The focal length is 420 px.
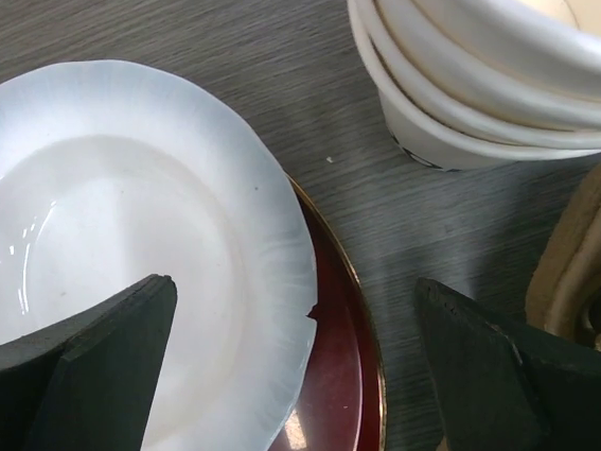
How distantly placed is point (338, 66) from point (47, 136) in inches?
5.69

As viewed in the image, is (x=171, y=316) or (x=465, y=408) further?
(x=171, y=316)

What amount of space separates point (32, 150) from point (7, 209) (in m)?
0.04

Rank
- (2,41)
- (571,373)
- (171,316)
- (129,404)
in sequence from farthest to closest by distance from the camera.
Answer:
(2,41) > (171,316) > (129,404) > (571,373)

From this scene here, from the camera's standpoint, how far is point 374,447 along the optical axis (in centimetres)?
17.9

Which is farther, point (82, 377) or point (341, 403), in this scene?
point (341, 403)

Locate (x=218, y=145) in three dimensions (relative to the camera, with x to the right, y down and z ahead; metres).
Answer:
(-0.034, -0.033, 0.175)

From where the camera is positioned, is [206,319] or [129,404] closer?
[129,404]

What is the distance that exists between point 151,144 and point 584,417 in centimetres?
18.1

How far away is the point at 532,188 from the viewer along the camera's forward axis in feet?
0.64

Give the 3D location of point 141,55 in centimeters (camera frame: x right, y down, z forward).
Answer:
(-8.7, -9.2, 22.8)

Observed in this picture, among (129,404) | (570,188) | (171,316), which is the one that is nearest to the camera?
(129,404)

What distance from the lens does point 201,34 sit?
8.78 inches

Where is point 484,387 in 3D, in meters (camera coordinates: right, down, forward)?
(0.043, 0.038, 0.095)

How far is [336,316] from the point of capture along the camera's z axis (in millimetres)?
192

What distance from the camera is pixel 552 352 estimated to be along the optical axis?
8.0 centimetres

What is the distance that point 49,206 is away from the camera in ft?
0.70

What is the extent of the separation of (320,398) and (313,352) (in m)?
0.02

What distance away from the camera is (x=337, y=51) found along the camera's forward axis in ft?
0.69

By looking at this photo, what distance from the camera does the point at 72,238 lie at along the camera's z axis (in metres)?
0.21

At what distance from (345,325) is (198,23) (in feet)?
0.57

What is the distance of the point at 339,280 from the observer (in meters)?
0.19

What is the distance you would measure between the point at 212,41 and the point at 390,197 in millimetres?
124
